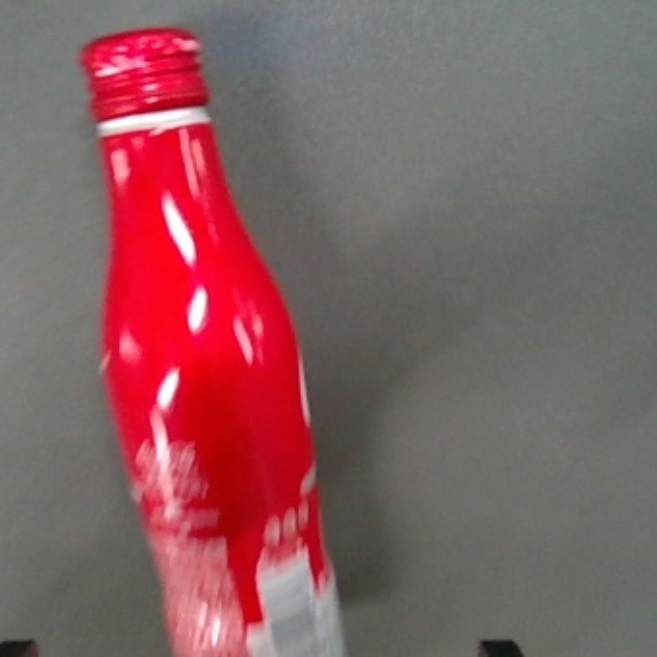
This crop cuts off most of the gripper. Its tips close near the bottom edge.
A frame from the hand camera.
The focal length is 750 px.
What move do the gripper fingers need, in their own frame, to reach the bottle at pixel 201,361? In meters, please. Left: 0.012 m, up: 0.060 m, forward: 0.018 m.
